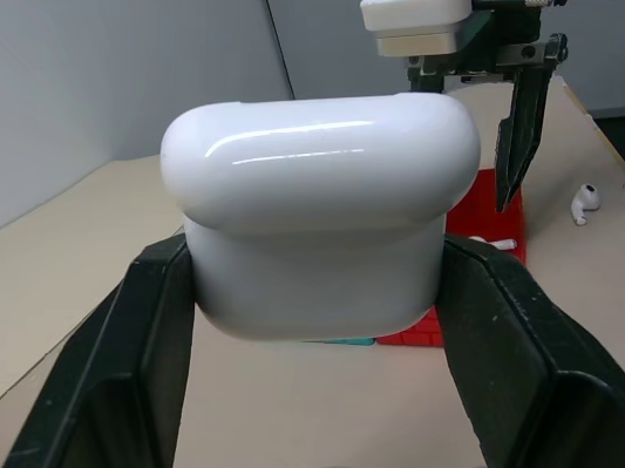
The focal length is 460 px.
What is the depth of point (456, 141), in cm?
6.8
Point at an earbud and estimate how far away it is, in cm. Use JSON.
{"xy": [586, 201], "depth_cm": 28.6}
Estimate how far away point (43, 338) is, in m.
0.35
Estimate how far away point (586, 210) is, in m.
0.29
